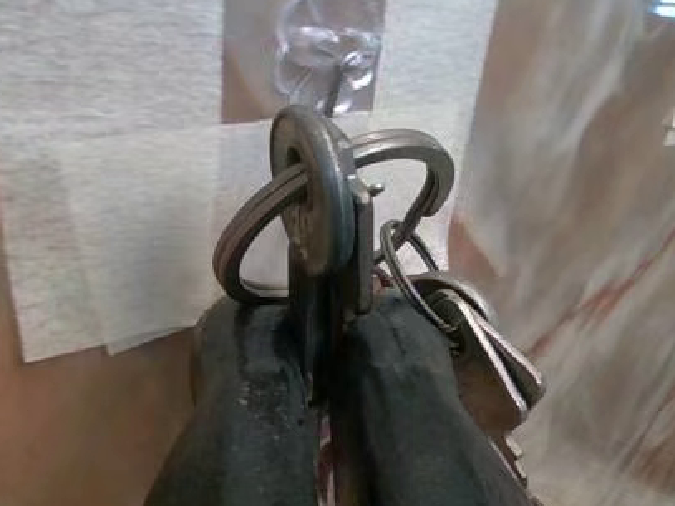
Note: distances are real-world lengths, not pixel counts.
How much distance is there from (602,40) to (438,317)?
0.338ft

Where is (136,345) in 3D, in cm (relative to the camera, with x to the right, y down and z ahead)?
(-3.5, 1.6, 11.2)

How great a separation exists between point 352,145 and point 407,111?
0.043 metres

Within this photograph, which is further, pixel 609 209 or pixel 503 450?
pixel 609 209

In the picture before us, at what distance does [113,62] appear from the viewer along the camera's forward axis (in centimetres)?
9.1

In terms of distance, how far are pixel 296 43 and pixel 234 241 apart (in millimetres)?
36

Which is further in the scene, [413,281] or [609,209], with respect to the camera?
[609,209]

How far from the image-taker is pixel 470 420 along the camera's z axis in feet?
0.243

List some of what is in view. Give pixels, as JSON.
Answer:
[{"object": "small clear hook", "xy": [324, 47]}]

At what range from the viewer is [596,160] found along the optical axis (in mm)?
209

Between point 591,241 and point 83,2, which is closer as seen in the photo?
point 83,2

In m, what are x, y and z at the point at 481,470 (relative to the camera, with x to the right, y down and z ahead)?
(0.014, 0.021, 0.066)

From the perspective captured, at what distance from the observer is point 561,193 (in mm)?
202

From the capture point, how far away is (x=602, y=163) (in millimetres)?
213

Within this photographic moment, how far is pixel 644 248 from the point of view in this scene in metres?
0.275

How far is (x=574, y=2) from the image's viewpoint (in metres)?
0.164

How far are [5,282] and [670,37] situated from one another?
0.636 feet

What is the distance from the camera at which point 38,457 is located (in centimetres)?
10.7
